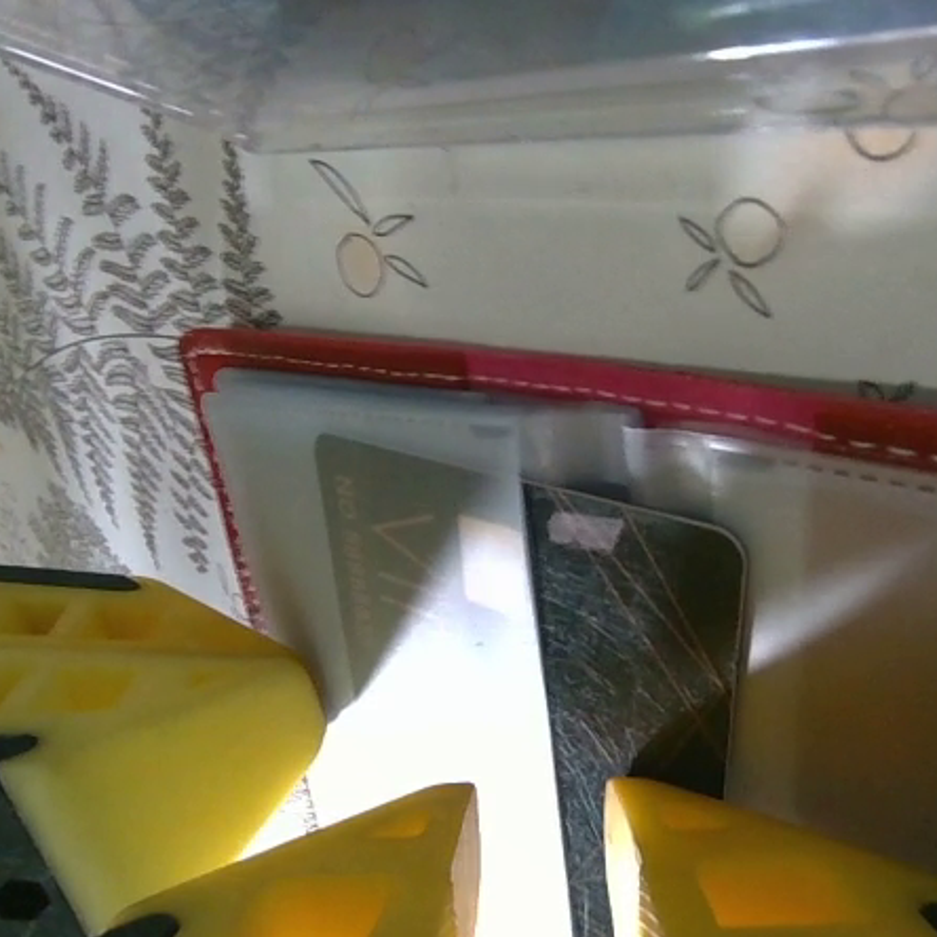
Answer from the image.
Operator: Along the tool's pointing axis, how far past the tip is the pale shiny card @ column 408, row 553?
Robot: 2.4 centimetres
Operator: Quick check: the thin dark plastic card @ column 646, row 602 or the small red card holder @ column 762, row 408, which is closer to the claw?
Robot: The thin dark plastic card
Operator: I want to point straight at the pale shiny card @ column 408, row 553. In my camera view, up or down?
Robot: Up
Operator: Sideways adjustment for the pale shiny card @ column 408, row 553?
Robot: Left: 1.7 centimetres
